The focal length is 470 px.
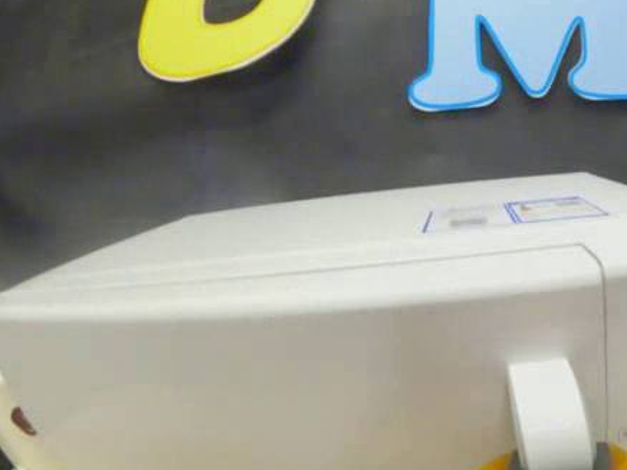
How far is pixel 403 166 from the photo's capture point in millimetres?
580

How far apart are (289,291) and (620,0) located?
0.630 meters

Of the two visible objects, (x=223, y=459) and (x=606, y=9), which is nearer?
(x=223, y=459)

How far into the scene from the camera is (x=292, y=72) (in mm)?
595

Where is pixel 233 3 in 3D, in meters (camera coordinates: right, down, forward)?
(-0.163, -0.367, 0.609)

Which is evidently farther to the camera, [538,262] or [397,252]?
[397,252]

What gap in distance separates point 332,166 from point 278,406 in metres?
0.468

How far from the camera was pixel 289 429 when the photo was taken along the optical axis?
6.84 inches

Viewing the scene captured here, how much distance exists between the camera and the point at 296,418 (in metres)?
0.171

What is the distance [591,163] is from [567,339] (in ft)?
1.573

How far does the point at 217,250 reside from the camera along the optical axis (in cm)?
25.7

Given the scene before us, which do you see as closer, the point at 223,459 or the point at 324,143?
the point at 223,459

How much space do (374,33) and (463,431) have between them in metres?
0.560

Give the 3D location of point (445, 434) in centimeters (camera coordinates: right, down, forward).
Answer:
(4.2, 8.5, 15.4)

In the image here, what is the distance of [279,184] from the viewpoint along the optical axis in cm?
62.5

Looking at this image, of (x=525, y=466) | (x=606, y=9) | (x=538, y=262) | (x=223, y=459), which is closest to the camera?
(x=525, y=466)

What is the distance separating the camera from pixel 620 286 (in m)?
0.123

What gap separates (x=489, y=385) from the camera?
14.5cm

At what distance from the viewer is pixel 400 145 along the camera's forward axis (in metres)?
0.578

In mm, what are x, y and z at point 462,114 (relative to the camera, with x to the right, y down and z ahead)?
(180, -177, 549)

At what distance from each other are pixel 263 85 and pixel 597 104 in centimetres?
44.9

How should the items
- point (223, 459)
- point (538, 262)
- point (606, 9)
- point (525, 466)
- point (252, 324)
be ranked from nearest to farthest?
point (525, 466)
point (538, 262)
point (252, 324)
point (223, 459)
point (606, 9)

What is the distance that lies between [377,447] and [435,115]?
493 mm
